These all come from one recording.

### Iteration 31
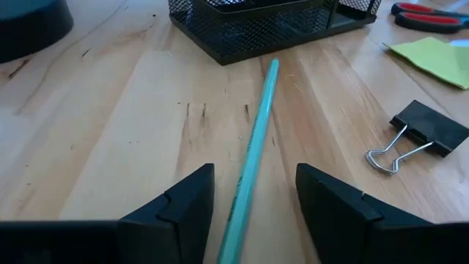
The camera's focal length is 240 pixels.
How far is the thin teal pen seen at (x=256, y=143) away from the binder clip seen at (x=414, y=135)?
78 millimeters

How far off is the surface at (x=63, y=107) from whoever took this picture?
126 millimeters

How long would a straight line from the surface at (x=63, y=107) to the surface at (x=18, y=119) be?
20 millimeters


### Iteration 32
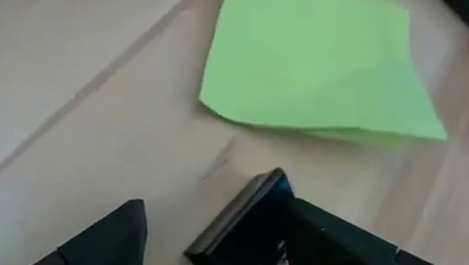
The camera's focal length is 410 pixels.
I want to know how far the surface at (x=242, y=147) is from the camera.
123 millimeters

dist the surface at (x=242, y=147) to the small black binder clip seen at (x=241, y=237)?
30 millimeters

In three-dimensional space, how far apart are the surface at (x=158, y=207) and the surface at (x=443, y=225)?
94 millimeters

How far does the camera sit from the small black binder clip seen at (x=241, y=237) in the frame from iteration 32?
104 millimeters

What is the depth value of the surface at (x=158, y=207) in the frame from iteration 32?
107 millimeters

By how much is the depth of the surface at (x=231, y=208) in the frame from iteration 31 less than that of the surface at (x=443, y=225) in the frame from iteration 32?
51 millimeters

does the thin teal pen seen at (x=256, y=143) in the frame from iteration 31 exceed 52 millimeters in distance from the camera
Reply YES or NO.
YES

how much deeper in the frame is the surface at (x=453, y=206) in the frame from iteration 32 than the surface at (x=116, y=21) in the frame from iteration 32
22 millimeters

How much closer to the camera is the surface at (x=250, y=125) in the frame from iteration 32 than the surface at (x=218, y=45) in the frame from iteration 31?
39 millimeters

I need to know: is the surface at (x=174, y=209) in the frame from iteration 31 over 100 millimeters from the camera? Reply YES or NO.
NO

